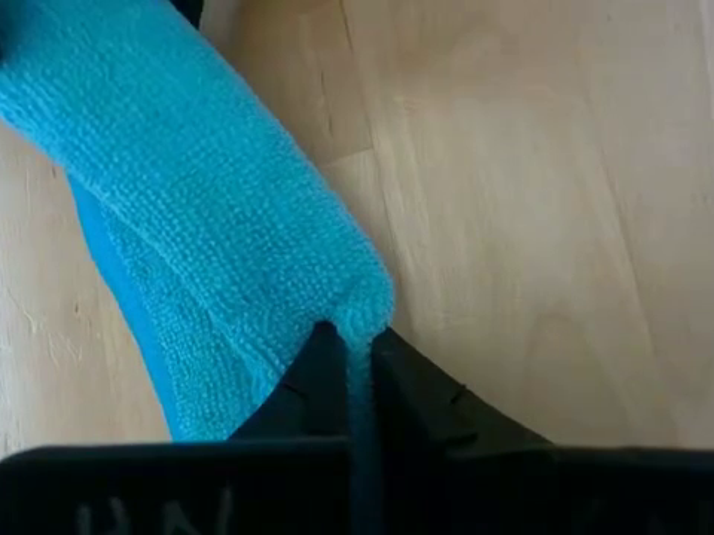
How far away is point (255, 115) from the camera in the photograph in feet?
0.40

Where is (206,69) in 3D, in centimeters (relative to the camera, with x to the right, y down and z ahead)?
(-3.9, -5.1, 12.2)

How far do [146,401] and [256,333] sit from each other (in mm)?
50

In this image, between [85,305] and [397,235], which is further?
[85,305]

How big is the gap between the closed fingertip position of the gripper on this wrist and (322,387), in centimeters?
3.5

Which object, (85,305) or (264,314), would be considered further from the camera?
(85,305)

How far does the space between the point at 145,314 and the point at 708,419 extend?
0.429 feet

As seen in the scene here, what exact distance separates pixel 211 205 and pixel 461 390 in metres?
0.07

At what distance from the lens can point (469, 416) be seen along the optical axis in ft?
0.22

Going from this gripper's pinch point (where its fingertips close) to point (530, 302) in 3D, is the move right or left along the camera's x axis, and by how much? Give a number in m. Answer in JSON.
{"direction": "right", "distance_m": 0.038}

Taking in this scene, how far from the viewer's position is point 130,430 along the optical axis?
137 millimetres

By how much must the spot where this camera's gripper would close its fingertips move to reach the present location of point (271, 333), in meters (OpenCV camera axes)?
(-0.020, -0.005, 0.002)

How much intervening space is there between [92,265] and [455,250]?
110 millimetres

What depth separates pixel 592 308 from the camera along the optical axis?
10.7cm

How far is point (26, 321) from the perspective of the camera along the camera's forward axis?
0.15 metres

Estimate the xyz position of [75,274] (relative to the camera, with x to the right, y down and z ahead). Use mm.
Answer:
(-90, 2, 146)

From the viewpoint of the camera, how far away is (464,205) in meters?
0.12

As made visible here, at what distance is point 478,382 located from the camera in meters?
0.11

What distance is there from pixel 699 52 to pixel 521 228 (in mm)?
49

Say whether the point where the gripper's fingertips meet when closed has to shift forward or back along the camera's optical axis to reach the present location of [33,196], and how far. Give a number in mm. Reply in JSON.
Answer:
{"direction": "forward", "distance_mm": 43}

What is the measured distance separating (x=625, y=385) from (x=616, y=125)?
0.06 meters

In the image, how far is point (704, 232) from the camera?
4.04 inches

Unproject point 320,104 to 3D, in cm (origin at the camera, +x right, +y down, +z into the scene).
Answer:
(-1.0, -4.3, 12.6)

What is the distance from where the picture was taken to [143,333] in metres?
0.13

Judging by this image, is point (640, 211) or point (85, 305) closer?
point (640, 211)
